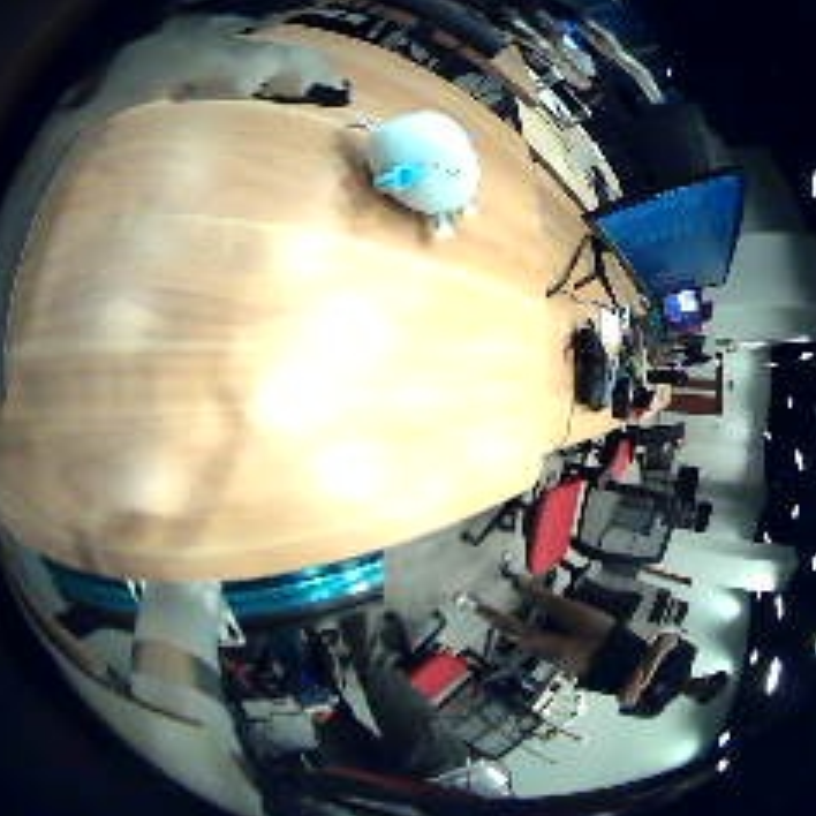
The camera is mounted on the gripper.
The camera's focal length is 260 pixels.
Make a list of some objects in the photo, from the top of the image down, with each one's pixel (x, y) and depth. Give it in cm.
1. white and blue object: [423, 160]; 19.0 cm
2. black electronic device: [589, 354]; 58.2 cm
3. black electronic device: [624, 395]; 80.8 cm
4. red office chair: [624, 454]; 175.3 cm
5. red office chair: [554, 513]; 102.4 cm
6. black office chair: [637, 530]; 288.3 cm

